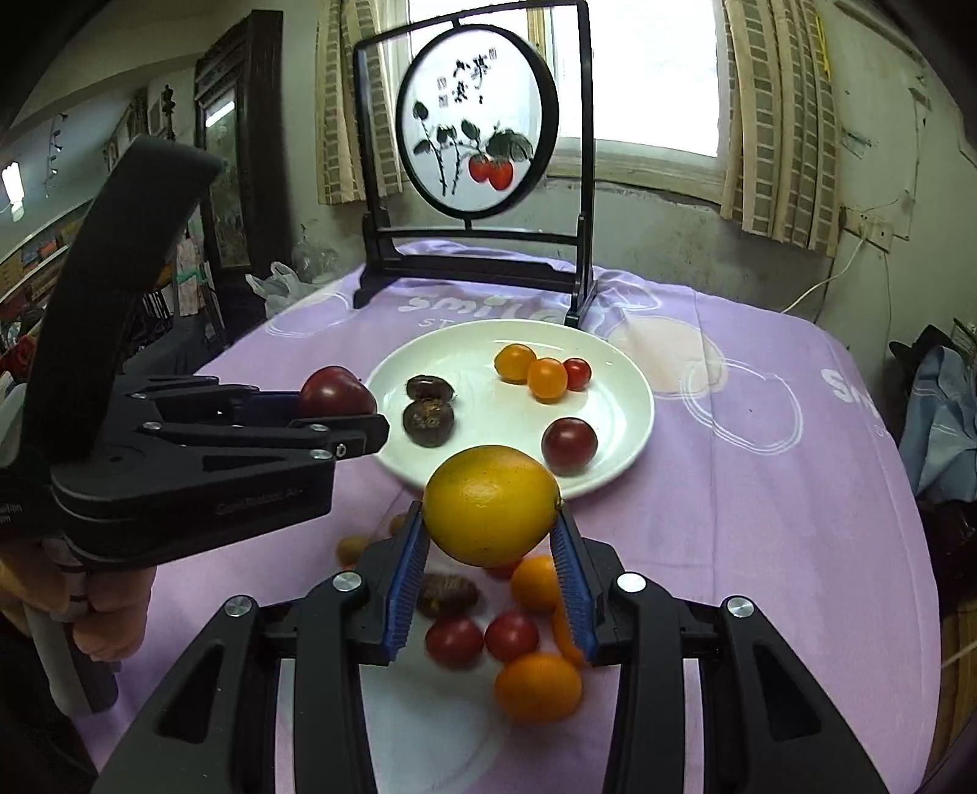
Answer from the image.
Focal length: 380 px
How much jaw opening does the yellow-orange fruit require? Tell me briefly. It's about 1.5 inches across.
